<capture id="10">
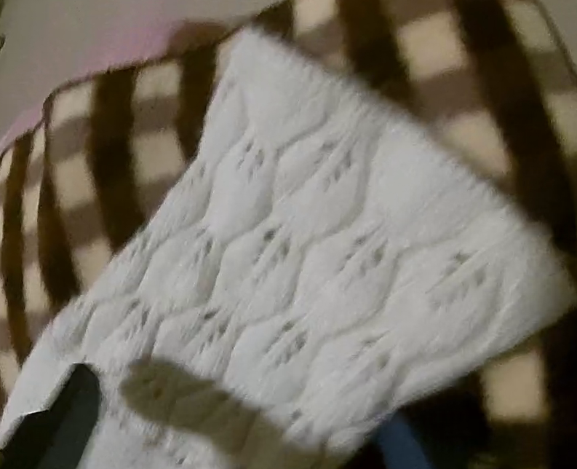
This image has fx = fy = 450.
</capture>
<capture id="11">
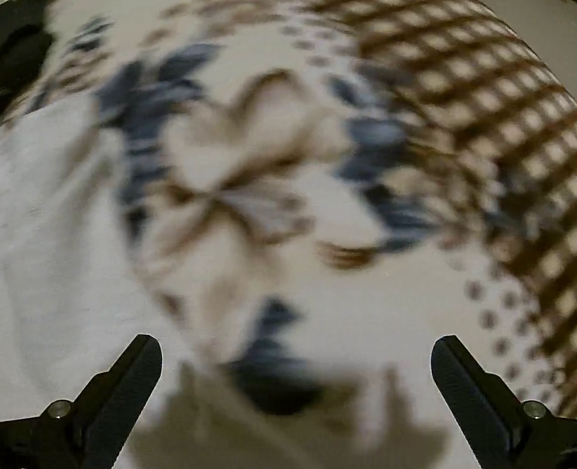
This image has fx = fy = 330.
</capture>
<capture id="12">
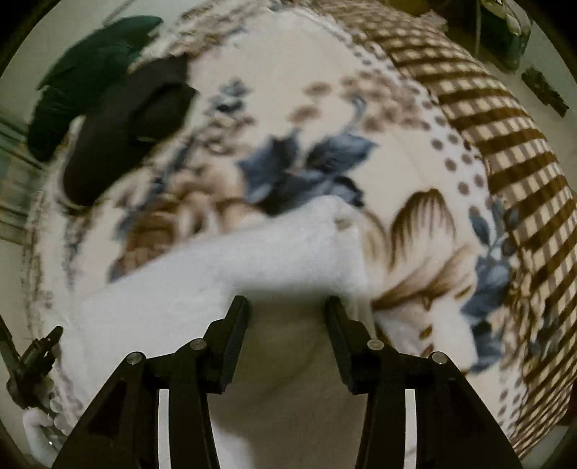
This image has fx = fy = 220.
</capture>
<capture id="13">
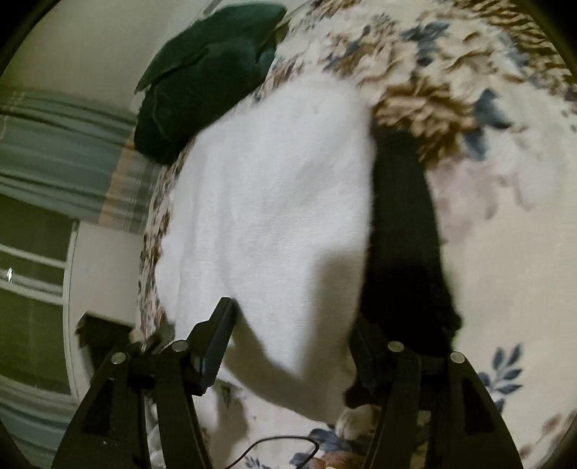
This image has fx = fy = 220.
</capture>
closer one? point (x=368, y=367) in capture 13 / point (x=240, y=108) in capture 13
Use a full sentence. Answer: Point (x=368, y=367) in capture 13 and point (x=240, y=108) in capture 13 differ in depth, and the closer of them is point (x=368, y=367) in capture 13.
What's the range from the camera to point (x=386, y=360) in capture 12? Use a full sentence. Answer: Seen from the camera, point (x=386, y=360) in capture 12 lies at a depth of 2.6 inches.
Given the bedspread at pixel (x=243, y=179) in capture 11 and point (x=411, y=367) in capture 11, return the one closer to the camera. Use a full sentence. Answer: When the bedspread at pixel (x=243, y=179) in capture 11 and point (x=411, y=367) in capture 11 are compared by distance to the camera, the closer is point (x=411, y=367) in capture 11.
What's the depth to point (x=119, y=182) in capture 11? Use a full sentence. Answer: The distance from the camera to point (x=119, y=182) in capture 11 is 7.3 inches.
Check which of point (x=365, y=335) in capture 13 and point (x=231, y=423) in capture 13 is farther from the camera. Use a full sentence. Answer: Between point (x=231, y=423) in capture 13 and point (x=365, y=335) in capture 13, the one that lies farther from the camera is point (x=231, y=423) in capture 13.
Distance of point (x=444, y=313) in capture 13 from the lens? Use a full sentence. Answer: Point (x=444, y=313) in capture 13 is at a depth of 5.5 inches.
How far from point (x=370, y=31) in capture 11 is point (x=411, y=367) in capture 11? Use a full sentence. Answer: Between point (x=411, y=367) in capture 11 and point (x=370, y=31) in capture 11, the distance is 8.5 inches.
